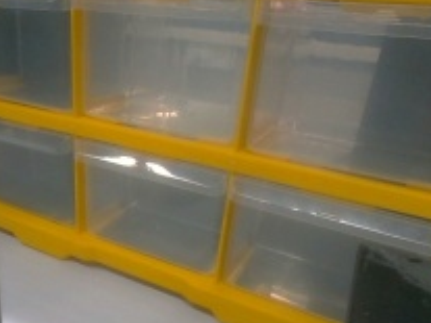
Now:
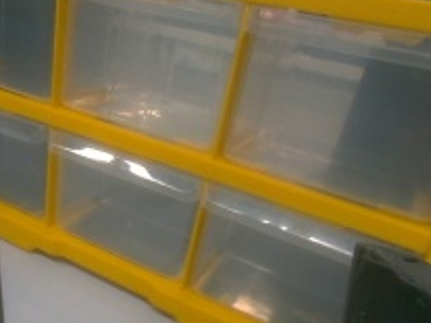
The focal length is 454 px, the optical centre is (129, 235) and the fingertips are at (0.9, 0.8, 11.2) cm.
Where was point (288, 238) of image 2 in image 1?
[319, 223]
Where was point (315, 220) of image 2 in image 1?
[345, 202]
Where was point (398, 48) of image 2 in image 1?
[413, 23]
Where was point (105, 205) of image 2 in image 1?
[133, 208]
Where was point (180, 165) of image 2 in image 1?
[203, 161]
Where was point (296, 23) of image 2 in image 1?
[307, 11]
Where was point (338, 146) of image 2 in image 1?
[361, 128]
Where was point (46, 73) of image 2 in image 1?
[66, 86]
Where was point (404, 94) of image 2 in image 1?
[424, 69]
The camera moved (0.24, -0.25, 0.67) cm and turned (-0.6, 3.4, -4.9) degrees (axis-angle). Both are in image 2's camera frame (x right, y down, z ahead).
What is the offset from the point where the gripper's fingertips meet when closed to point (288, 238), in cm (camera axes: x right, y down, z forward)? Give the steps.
In image 1: (319, 223)
Lens distortion: small
With the camera's turn undone = (319, 223) rotated by (0.6, -3.4, 4.9) degrees = (289, 233)
Shift in y = 233 - 238 = -5 px, too small to triangulate
Depth: about 24.8 cm
Right of the camera = (x - centre x) * depth / focal length = (288 - 129) * 24.8 / 454 = 8.7 cm
Down from the camera = (y - centre y) * depth / focal length = (238 - 235) * 24.8 / 454 = 0.2 cm
Offset = (right, down, depth) - fingertips = (8.7, 0.2, 24.8) - (0.9, 0.8, 11.2) = (7.8, -0.6, 13.6) cm
Between the fingers? no
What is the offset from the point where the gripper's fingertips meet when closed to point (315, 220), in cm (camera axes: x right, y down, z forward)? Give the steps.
In image 1: (345, 202)
Lens distortion: small
With the camera's turn undone = (345, 202) rotated by (0.6, -3.4, 4.9) degrees = (315, 215)
Shift in y = 215 - 220 = -5 px, too small to triangulate
Depth: about 24.4 cm
Right of the camera = (x - centre x) * depth / focal length = (315 - 129) * 24.4 / 454 = 10.0 cm
Down from the camera = (y - centre y) * depth / focal length = (220 - 235) * 24.4 / 454 = -0.8 cm
Offset = (right, down, depth) - fingertips = (10.0, -0.8, 24.4) - (0.9, 0.8, 11.2) = (9.1, -1.6, 13.2) cm
Between the fingers? no
